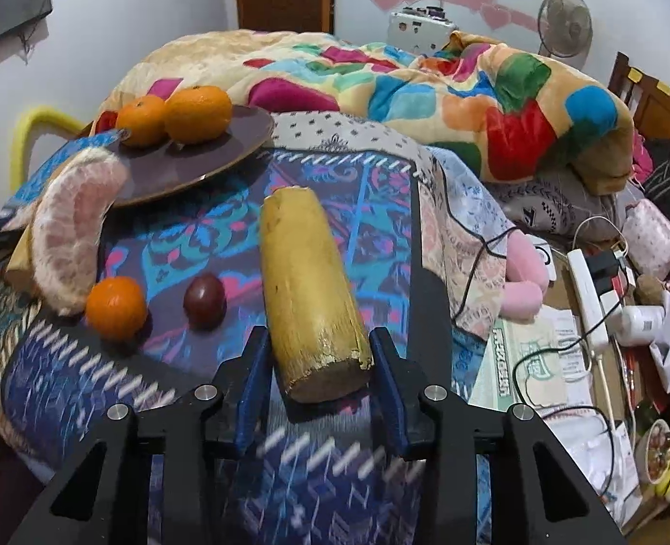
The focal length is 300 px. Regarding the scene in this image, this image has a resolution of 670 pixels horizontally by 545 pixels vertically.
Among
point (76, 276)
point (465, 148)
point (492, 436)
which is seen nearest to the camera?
point (492, 436)

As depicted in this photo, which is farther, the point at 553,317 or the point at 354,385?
the point at 553,317

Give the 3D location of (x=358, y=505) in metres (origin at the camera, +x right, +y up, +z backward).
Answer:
(0.011, -0.088, -0.089)

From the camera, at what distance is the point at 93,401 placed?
9.8 centimetres

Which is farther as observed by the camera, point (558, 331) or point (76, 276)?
point (558, 331)

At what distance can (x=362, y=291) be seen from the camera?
0.151 m

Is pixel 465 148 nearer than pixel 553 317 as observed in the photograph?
No

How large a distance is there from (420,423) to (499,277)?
0.350 metres

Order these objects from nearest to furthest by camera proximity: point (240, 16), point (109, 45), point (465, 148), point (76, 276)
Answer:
point (76, 276)
point (465, 148)
point (109, 45)
point (240, 16)

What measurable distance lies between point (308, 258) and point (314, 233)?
0.015 meters

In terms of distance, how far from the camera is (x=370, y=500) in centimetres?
9.0

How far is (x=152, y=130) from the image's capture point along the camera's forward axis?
23.4 centimetres

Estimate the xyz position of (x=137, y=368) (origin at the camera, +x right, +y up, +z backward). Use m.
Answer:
(-0.093, -0.047, -0.115)

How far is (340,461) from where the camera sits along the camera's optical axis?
0.327 ft

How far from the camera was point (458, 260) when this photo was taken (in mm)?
364

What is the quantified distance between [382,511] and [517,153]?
1.677 feet

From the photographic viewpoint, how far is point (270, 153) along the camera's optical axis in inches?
9.47

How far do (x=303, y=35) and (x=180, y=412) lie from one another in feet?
3.521

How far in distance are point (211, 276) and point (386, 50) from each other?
3.306 feet

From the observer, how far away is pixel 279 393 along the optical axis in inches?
4.59

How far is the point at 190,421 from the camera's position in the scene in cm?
6.2

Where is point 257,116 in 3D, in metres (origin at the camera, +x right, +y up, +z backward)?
(-0.072, 0.148, -0.252)

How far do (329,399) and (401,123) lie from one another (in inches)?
17.82
